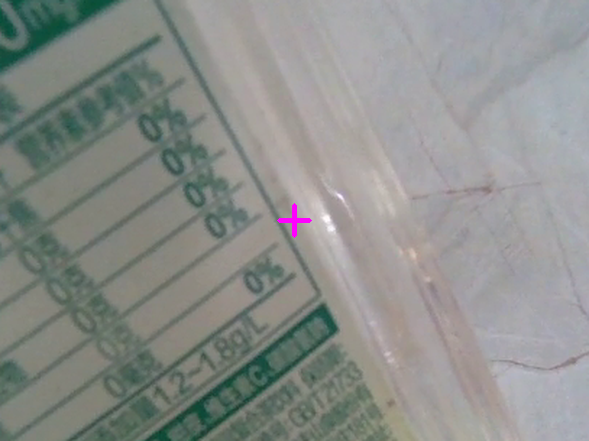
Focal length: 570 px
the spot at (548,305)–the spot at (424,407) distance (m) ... 0.04
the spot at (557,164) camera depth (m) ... 0.14
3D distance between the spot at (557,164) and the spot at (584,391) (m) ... 0.06
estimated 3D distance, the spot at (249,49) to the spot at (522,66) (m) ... 0.06
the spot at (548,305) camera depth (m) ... 0.15
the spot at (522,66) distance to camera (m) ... 0.14
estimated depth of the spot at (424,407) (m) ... 0.14
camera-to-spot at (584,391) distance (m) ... 0.15
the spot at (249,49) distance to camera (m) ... 0.12
